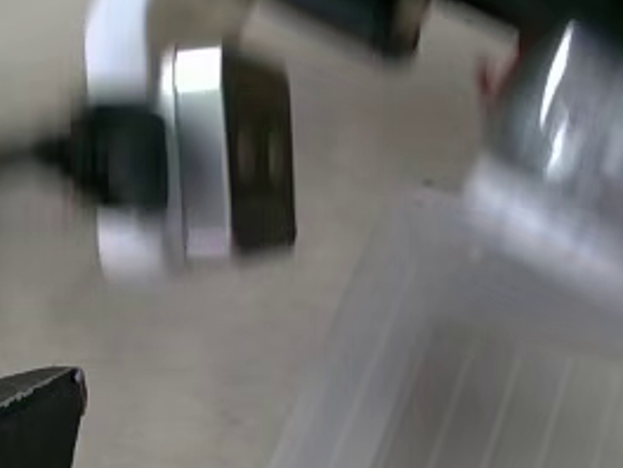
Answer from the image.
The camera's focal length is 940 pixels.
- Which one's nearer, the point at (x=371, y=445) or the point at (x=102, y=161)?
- Going with the point at (x=102, y=161).
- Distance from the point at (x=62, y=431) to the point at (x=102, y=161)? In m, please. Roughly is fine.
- I get 0.07 m.
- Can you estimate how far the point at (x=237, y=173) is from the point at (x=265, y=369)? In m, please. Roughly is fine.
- The distance is about 0.13 m.
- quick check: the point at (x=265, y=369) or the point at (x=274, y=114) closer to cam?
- Looks like the point at (x=274, y=114).
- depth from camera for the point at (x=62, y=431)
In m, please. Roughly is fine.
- That's 0.09 m.
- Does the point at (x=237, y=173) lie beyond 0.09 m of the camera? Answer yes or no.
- Yes.
